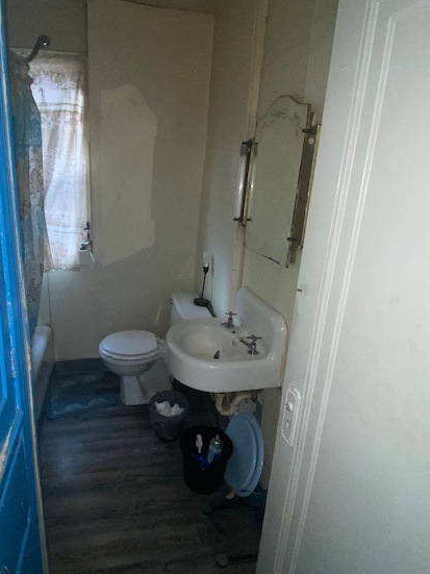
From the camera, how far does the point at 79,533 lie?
1.56 meters

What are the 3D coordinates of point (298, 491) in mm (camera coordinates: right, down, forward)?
(253, 646, 1164)

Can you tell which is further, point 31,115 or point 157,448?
point 157,448

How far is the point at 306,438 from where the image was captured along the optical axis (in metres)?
1.11

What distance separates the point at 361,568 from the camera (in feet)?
3.02

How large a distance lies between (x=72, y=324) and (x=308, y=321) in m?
2.11

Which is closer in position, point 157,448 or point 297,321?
point 297,321

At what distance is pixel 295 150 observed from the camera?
4.62 feet

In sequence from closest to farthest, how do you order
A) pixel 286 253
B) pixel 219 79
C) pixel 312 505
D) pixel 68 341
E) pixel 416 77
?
pixel 416 77 → pixel 312 505 → pixel 286 253 → pixel 219 79 → pixel 68 341

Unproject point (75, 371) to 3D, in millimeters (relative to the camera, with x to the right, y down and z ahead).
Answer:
(-1144, 683, 2733)

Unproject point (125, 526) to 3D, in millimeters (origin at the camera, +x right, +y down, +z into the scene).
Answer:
(-431, 1126, 1626)

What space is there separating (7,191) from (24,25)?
6.57 ft

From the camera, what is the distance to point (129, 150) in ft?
7.80

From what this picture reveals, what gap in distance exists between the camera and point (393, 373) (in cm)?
82

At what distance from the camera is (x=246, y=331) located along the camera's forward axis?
1753 mm

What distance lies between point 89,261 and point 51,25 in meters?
1.52

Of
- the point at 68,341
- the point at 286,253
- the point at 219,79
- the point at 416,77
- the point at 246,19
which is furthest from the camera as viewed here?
the point at 68,341

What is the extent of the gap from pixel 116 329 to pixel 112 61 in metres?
1.89

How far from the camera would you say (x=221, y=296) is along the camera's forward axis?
7.20 feet

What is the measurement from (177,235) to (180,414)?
1.30m

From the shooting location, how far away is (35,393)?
204cm

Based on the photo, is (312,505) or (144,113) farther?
(144,113)

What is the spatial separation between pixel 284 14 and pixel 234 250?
107 centimetres
